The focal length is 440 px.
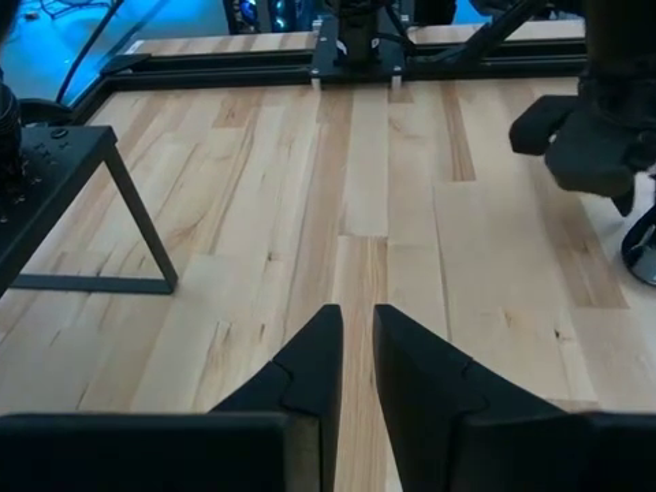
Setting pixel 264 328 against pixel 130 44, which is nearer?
pixel 264 328

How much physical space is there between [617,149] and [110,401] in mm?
388

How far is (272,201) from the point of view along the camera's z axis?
0.442m

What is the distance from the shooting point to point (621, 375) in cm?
29.1

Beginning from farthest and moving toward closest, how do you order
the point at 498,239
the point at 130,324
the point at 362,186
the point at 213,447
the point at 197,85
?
the point at 197,85
the point at 362,186
the point at 498,239
the point at 130,324
the point at 213,447

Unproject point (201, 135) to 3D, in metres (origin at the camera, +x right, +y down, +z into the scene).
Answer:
(-0.156, -0.135, 0.541)

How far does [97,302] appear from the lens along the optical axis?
36.6 cm

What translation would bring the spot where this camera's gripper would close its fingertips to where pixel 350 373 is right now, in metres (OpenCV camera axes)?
(0.008, 0.068, 0.197)

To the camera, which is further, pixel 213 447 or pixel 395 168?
pixel 395 168

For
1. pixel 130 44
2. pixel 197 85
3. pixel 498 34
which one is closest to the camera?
pixel 498 34

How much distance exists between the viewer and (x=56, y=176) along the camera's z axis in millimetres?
232

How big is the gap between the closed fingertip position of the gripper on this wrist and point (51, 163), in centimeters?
22.0

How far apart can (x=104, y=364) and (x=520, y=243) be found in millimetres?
347

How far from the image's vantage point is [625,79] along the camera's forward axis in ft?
0.942

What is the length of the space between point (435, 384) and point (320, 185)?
0.397m

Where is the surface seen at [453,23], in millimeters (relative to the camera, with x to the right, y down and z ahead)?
(212, -377, 756)

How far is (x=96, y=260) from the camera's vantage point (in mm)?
402

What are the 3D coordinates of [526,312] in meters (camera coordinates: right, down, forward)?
(0.147, 0.049, 0.330)

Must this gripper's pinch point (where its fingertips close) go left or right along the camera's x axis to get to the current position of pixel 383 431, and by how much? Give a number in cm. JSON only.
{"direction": "right", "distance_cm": 2.7}

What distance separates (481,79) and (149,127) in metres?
0.435

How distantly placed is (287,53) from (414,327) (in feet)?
2.088

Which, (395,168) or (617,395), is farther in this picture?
(395,168)

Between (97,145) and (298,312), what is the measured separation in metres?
0.181

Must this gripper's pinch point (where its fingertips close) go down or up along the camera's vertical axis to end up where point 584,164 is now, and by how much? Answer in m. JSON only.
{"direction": "up", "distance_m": 0.076}

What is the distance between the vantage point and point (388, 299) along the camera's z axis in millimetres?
347

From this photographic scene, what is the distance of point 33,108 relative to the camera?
0.545 metres

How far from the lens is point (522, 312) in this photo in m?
0.330
